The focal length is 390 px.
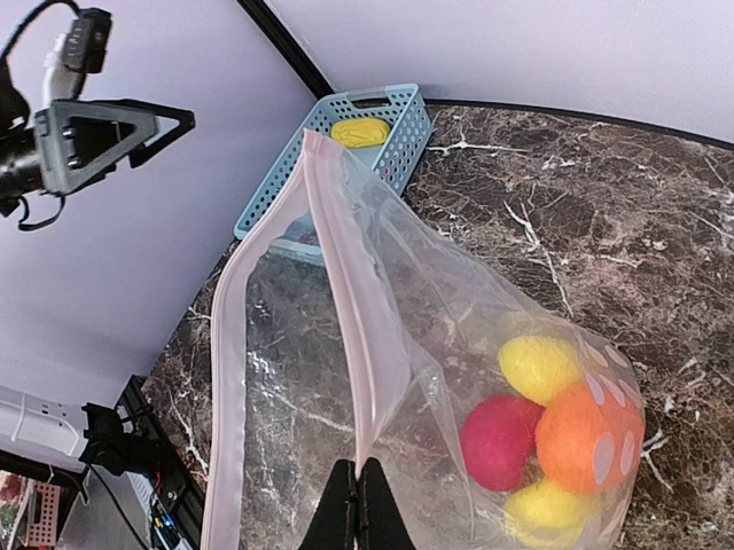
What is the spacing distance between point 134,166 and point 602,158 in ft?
1.70

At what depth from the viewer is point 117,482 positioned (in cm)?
56.2

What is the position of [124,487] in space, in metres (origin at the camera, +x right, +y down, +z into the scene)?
(-0.415, 0.378, 0.547)

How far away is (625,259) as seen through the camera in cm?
34.0

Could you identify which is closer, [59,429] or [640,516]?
[640,516]

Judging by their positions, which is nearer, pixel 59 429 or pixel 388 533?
pixel 388 533

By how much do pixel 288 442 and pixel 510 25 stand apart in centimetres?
60.1

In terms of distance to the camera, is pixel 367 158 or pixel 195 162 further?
pixel 195 162

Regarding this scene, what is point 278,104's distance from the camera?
751 millimetres

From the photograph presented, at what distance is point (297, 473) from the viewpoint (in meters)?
0.41

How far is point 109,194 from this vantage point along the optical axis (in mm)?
571

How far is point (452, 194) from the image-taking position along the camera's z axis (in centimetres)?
49.9

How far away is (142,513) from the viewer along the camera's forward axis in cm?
49.6

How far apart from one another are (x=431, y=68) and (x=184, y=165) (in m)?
0.47

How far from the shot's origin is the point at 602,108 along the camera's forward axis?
1.449 feet

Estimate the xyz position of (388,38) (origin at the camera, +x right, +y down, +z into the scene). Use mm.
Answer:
(52, -395, 570)

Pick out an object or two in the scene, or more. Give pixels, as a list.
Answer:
- pink zipper strip (345,288)

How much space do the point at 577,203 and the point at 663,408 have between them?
0.24 metres
